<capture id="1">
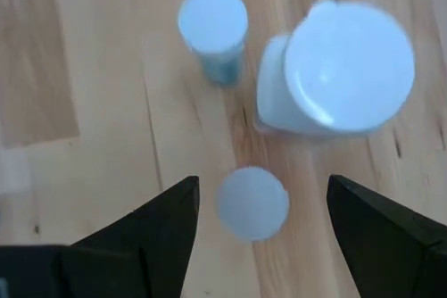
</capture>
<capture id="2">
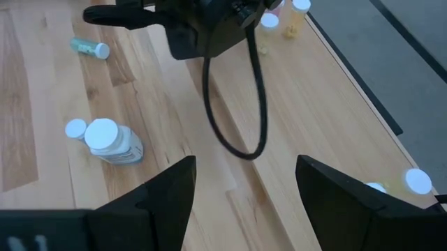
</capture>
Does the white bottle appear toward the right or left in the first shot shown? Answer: Right.
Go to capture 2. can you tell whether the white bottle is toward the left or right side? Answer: Left.
